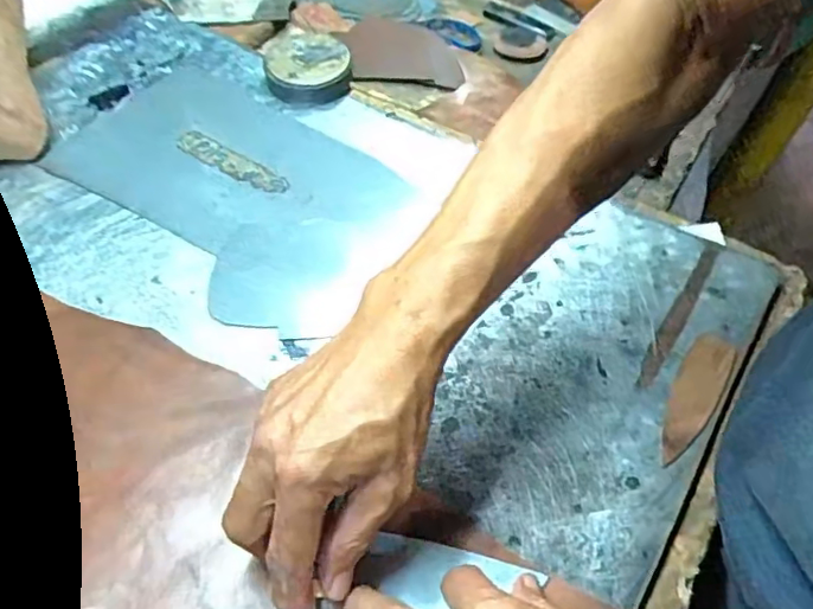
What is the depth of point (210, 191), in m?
0.524
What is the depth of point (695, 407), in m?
0.407
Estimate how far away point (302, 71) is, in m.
0.580
